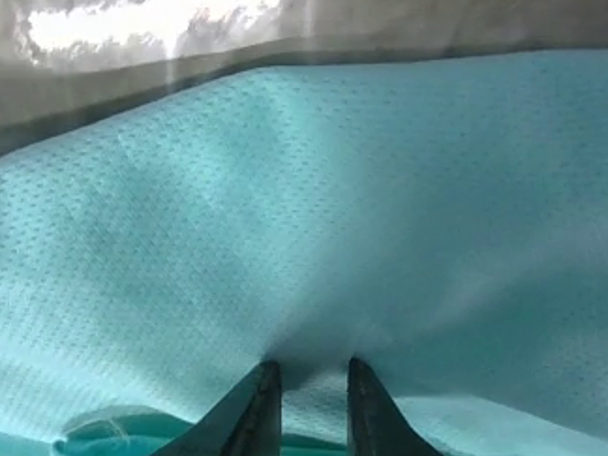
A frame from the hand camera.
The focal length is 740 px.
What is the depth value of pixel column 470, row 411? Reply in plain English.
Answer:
Pixel column 470, row 411 sits 14.5 cm from the camera.
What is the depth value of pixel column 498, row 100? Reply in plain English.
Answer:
Pixel column 498, row 100 sits 9.9 cm from the camera.
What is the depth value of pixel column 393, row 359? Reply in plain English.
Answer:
Pixel column 393, row 359 sits 13.8 cm from the camera.
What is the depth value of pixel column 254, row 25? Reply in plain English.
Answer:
Pixel column 254, row 25 sits 10.1 cm from the camera.
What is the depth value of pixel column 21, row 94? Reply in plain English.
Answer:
Pixel column 21, row 94 sits 11.7 cm from the camera.
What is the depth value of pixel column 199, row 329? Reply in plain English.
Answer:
Pixel column 199, row 329 sits 14.2 cm from the camera.
